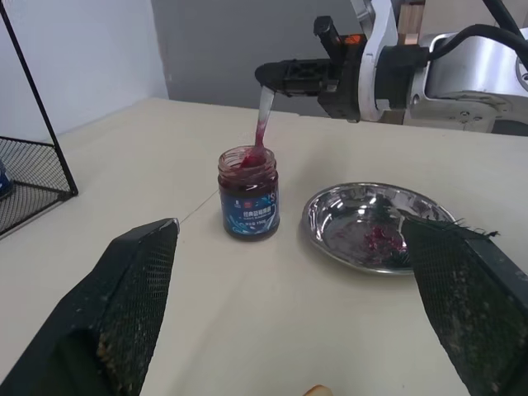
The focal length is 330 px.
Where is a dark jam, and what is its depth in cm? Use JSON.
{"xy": [248, 185], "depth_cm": 28.6}
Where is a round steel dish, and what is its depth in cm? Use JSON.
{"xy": [352, 219], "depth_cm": 33.9}
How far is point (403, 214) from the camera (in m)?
0.331
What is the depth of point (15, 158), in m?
0.491
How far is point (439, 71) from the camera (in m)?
0.215
